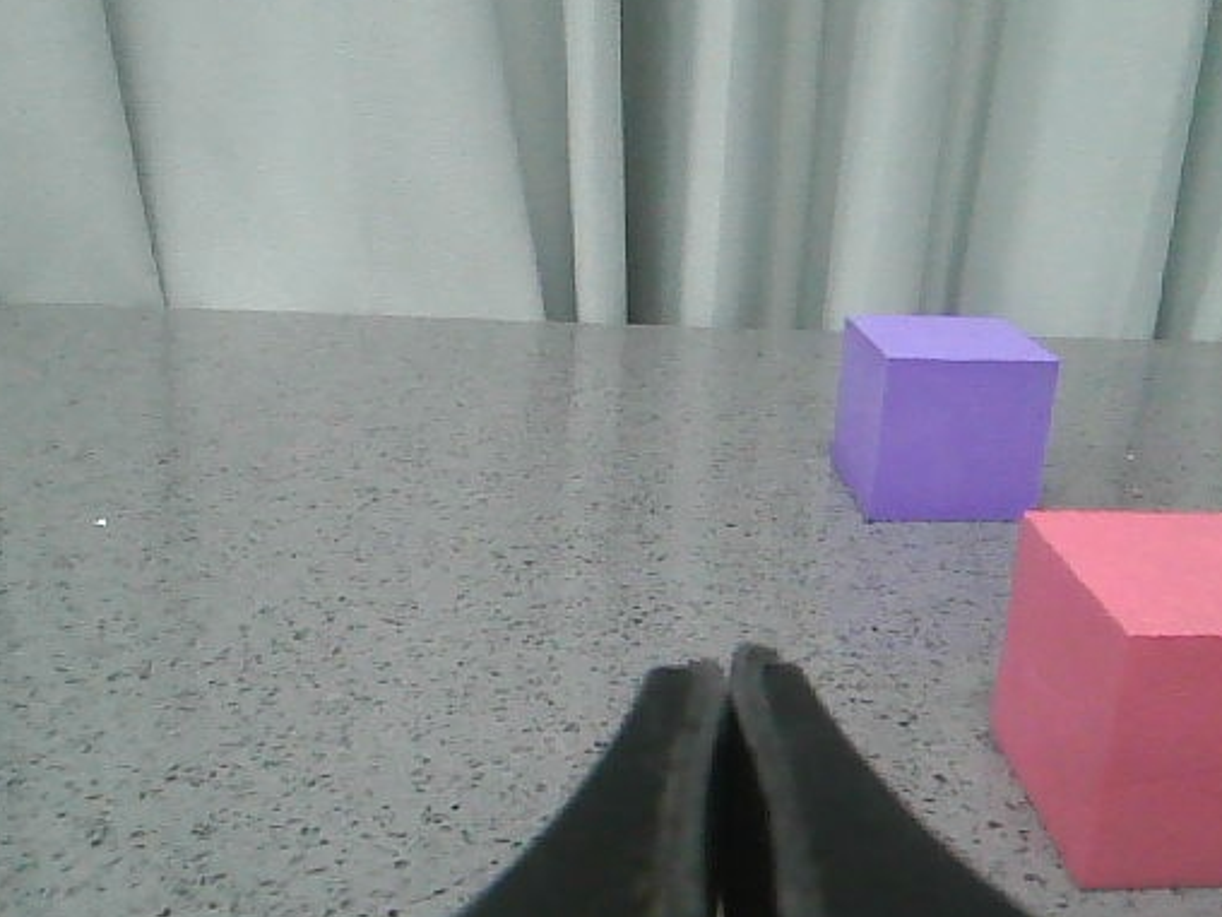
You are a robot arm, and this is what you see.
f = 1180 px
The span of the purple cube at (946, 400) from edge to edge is 7.9cm.
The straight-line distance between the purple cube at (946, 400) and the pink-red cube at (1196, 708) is 18.5cm.
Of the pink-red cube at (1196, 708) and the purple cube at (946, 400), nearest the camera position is the pink-red cube.
